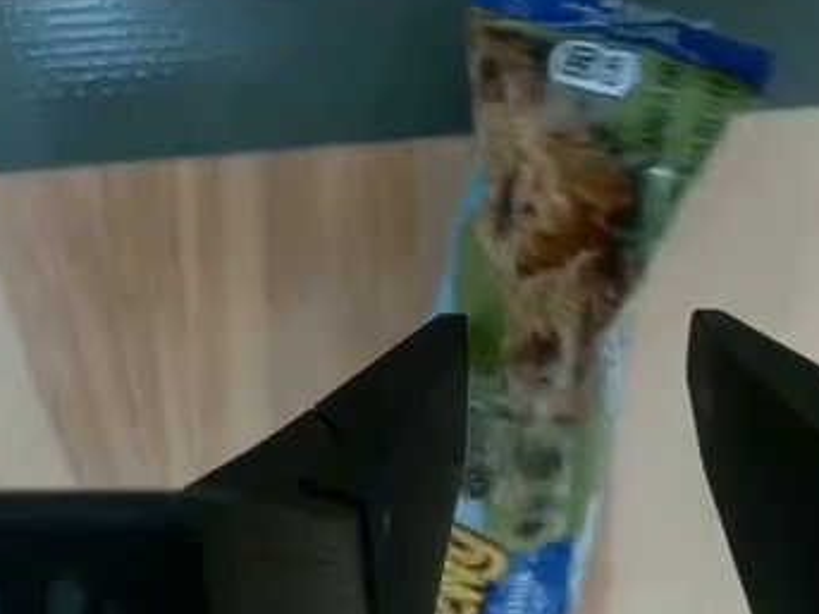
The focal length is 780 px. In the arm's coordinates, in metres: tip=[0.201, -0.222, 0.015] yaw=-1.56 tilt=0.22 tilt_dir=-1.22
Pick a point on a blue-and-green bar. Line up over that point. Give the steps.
Blue-and-green bar: at (569, 232)
Where the gripper would land: (579, 339)
Gap right in the image ~ -0.002 m
Gap up in the image ~ 0.016 m
Image right, in the arm's axes = (cos(yaw), sin(yaw)) = (cos(-1.56), sin(-1.56)) = (0.011, -1.000)
Image up, in the arm's axes = (-sin(yaw), cos(yaw)) = (1.000, 0.011)
Move = gap right * image right + gap up * image up = -0.002 * (0.011, -1.000) + 0.016 * (1.000, 0.011) = (0.016, 0.002) m
Goal = tip + move = (0.201, -0.222) + (0.016, 0.002) = (0.217, -0.220) m
Length of the move = sqrt(0.016**2 + 0.002**2) = 0.016 m
Already lined up (within 0.02 m)? 0.016 < 0.02, so yes
